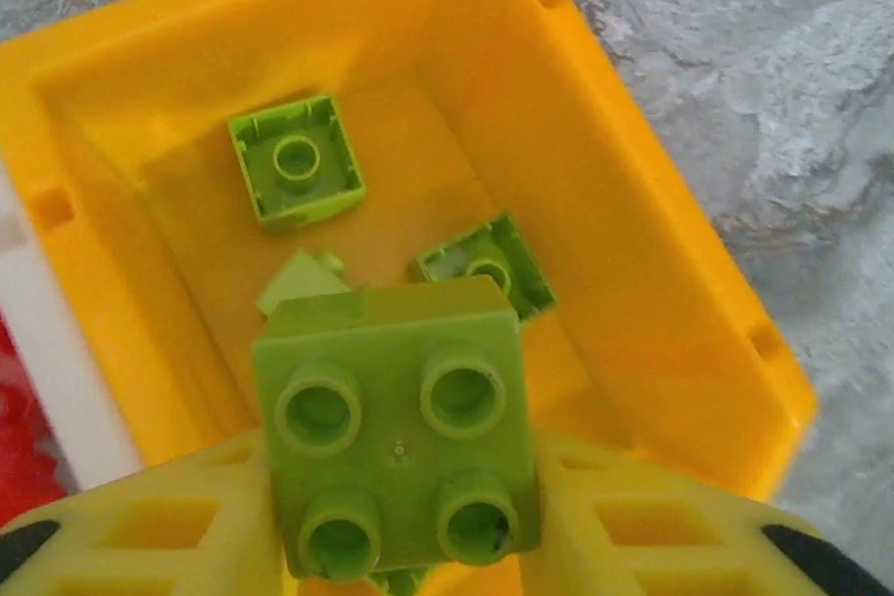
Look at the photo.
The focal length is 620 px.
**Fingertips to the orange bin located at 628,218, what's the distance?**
3.1 inches.

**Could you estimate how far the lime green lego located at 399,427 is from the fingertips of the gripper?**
0.9 inches.

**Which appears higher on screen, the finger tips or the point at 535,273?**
The point at 535,273.

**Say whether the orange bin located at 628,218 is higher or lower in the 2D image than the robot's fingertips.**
Higher.

